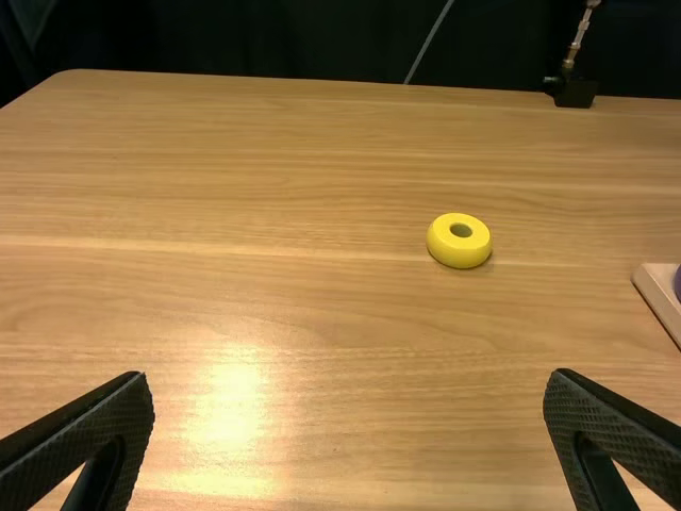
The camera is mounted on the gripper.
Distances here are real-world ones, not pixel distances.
From the spot at pixel <560, 419> to the spot at pixel <416, 226> it is 27.2 centimeters.
Of the spot at pixel <325, 241> and the spot at pixel <262, 368>, the camera is farther from the spot at pixel <325, 241>.
As for the spot at pixel <335, 338> and the spot at pixel <72, 252>, the farther away is the spot at pixel <72, 252>.
